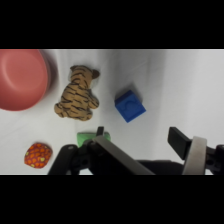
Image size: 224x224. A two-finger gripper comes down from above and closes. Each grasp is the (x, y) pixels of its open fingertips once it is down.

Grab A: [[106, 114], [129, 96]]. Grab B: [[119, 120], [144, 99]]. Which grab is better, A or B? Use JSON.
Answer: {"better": "B", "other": "finger_hits_object"}

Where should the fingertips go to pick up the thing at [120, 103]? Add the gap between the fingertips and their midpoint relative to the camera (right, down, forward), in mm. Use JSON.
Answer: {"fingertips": [[116, 113], [141, 97]], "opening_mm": 78, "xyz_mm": [43, -21, 319]}

